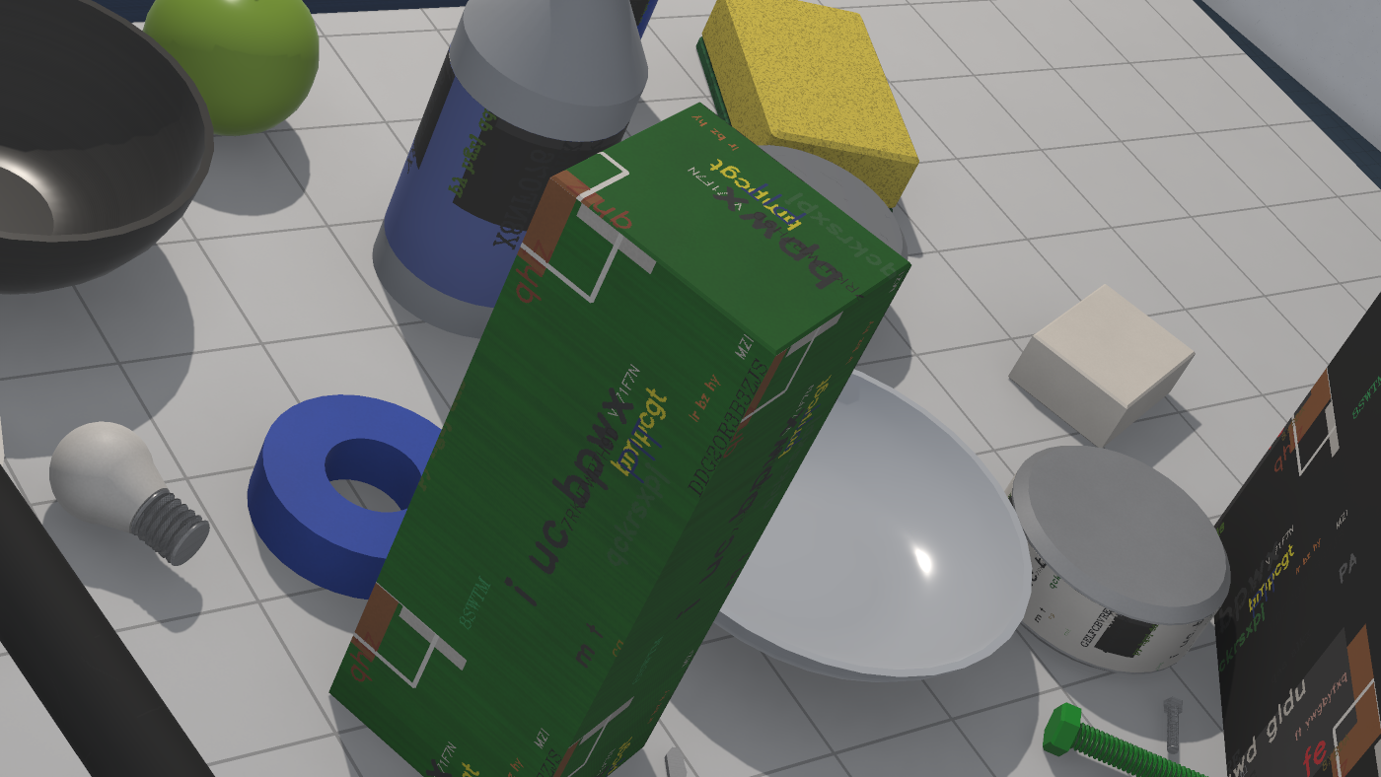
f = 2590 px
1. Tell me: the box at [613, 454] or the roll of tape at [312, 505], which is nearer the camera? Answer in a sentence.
Of the roll of tape at [312, 505] and the box at [613, 454], the one nearer the lens is the box.
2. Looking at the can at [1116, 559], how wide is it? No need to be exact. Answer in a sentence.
To fit around the can at [1116, 559], the fingers should spread 0.08 meters.
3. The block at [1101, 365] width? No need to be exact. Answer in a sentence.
From the image, the width of the block at [1101, 365] is estimated at 0.05 meters.
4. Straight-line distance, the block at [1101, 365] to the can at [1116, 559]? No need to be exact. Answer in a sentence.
Measured in 3D, the distance from the block at [1101, 365] to the can at [1116, 559] is 0.13 meters.
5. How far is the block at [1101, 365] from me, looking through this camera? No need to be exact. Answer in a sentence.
The distance from the camera to the block at [1101, 365] is 1.00 meters.
